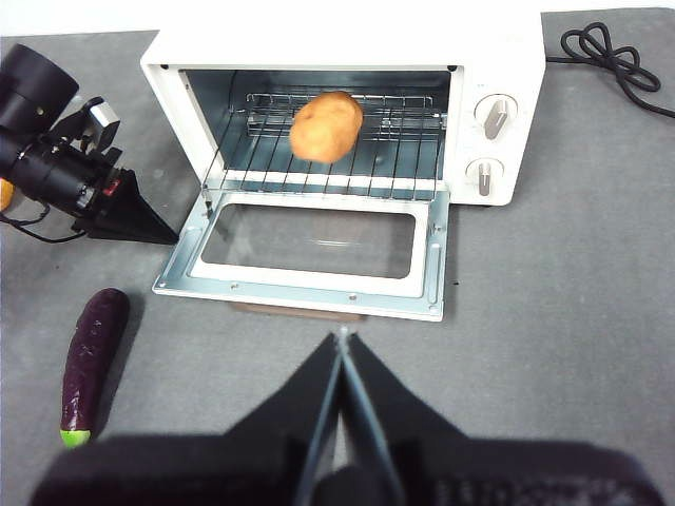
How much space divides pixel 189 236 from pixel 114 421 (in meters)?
0.198

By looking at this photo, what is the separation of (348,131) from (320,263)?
0.493ft

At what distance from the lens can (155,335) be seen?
0.503 meters

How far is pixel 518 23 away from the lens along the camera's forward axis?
41.8cm

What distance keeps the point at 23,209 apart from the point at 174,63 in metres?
0.347

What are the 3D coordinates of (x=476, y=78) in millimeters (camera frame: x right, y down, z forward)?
(111, -147, 406)

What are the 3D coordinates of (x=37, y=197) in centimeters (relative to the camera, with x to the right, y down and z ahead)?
(-29.0, -5.1, 44.9)

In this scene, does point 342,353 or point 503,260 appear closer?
point 342,353

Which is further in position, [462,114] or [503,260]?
[503,260]

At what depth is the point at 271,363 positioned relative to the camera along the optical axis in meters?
0.475

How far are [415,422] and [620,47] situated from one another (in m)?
0.821

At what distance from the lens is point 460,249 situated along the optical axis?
534mm

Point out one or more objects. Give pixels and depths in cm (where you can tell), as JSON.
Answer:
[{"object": "purple eggplant", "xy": [90, 358], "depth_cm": 45.0}, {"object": "orange-brown potato", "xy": [326, 128], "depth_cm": 47.7}, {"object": "cream-white oven", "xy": [348, 46], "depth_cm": 42.0}, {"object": "black cable", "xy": [612, 57]}]

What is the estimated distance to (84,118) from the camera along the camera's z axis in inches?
18.12

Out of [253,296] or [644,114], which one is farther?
[644,114]

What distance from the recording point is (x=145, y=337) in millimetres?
502

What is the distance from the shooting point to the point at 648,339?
454 mm

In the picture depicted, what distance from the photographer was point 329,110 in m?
0.483
